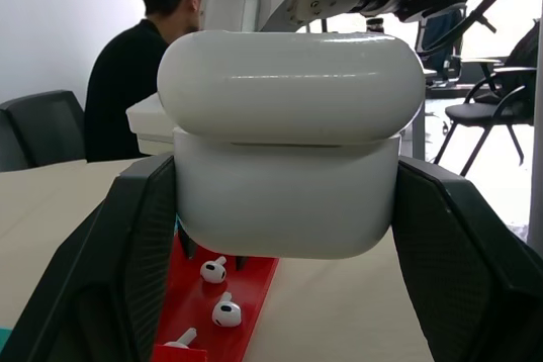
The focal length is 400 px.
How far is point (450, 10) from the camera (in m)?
0.33
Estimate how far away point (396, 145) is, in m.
0.09
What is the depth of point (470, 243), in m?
0.06
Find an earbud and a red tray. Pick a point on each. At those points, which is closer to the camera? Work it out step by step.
Earbud: at (227, 313), depth ≈ 25.4 cm
Red tray: at (190, 296), depth ≈ 29.5 cm
Comparison: 25.4 < 29.5
Closer to the camera: earbud
